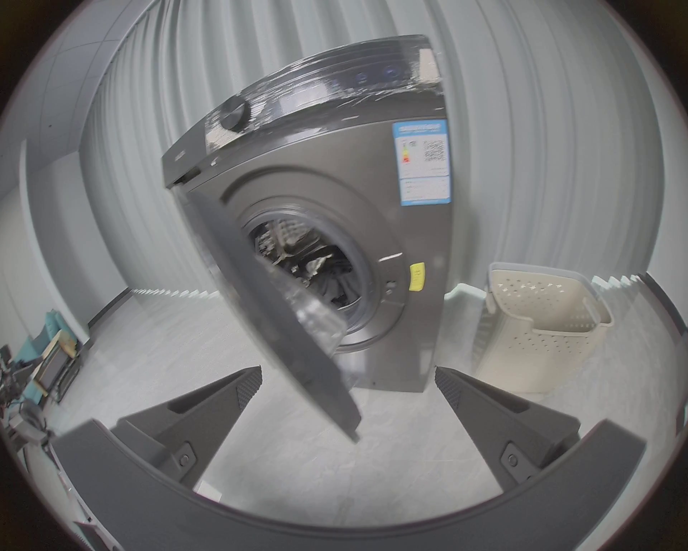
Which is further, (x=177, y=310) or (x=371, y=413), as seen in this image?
(x=177, y=310)

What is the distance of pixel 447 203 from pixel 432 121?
4.32 inches

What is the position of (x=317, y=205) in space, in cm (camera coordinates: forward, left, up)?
(28.5, 4.2, 11.2)

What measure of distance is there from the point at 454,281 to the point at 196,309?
5.999 ft

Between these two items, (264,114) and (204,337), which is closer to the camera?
(264,114)

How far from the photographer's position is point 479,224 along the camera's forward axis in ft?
2.322

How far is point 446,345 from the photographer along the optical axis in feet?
2.193

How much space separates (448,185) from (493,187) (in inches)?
26.24

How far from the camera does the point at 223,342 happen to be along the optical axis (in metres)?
0.914

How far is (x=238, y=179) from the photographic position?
0.920 feet

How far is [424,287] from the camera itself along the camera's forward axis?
1.015ft

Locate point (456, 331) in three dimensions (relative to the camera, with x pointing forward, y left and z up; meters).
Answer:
(0.712, -0.485, -0.243)

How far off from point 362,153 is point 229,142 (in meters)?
0.222

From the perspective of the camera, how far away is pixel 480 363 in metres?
0.467

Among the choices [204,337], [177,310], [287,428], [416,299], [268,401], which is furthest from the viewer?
[177,310]

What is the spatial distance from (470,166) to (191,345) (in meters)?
1.742

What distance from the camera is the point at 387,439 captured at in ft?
1.430

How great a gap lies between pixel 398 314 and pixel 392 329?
0.158 feet

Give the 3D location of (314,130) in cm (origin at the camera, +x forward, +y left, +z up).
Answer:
(21.1, 4.0, 19.6)

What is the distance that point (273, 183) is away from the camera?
0.911ft

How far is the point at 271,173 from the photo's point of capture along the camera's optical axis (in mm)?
265

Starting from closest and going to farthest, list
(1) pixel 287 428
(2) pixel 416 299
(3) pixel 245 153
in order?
(3) pixel 245 153 < (2) pixel 416 299 < (1) pixel 287 428

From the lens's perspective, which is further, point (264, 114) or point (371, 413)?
point (371, 413)
